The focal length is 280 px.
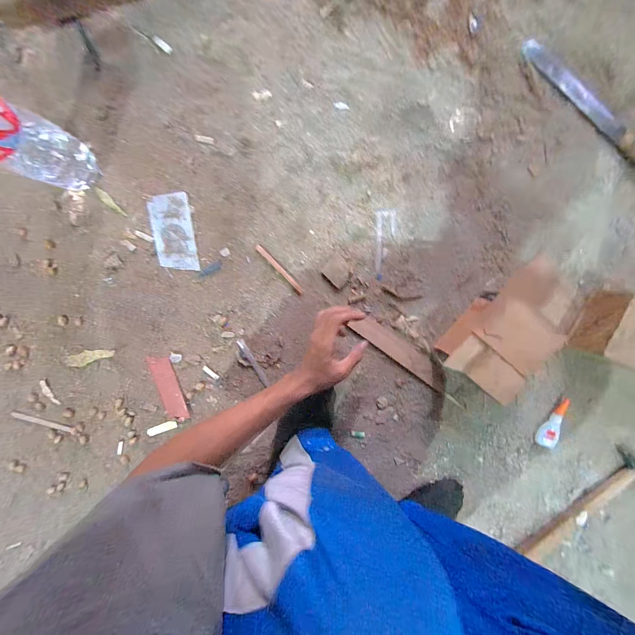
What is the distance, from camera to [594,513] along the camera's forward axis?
598 mm

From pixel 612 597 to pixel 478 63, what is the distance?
1.115m

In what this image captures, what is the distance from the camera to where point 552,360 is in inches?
21.56

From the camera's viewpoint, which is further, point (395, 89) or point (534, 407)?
point (534, 407)

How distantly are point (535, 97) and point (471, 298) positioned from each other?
1.208 ft

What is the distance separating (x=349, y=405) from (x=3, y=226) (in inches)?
29.50

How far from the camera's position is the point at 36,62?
0.510 metres

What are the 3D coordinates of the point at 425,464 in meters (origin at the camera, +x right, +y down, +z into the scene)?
(0.223, 0.303, 0.581)

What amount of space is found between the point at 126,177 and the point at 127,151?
0.153 feet

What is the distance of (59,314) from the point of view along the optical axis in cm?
54.9

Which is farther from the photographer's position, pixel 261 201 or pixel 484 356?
pixel 261 201

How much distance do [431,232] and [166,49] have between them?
57.2cm

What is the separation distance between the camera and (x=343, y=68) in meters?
0.497

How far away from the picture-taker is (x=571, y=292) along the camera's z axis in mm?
530

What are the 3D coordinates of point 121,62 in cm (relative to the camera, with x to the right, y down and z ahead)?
(-35.0, -45.6, 50.5)

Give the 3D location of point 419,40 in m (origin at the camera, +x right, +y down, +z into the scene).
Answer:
(0.176, -0.477, 0.487)

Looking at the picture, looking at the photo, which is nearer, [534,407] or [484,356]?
[484,356]

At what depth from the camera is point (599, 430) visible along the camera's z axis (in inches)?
21.72

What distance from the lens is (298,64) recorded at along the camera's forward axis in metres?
0.497

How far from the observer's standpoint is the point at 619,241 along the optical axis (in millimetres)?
530

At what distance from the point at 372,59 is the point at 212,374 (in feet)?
2.099
